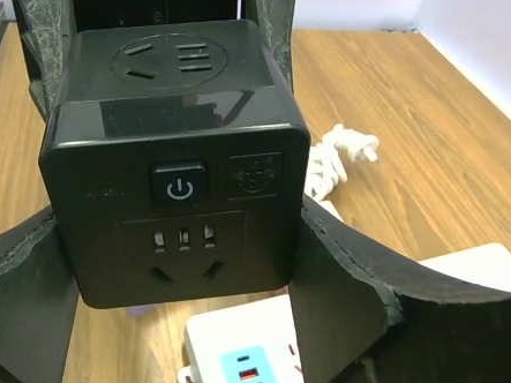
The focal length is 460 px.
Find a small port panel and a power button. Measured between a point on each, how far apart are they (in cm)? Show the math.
Small port panel: pixel (256, 174), depth: about 10.3 cm
Power button: pixel (179, 188), depth: about 10.3 cm
Gap across the image: about 1.8 cm
Depth gap = 10.3 - 10.3 = 0.0 cm
Total distance = sqrt(gap across the image^2 + depth gap^2) = sqrt(1.8^2 + 0.0^2) = 1.8 cm
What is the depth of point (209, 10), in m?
0.180
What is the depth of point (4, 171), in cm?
45.9
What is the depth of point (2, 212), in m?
0.419
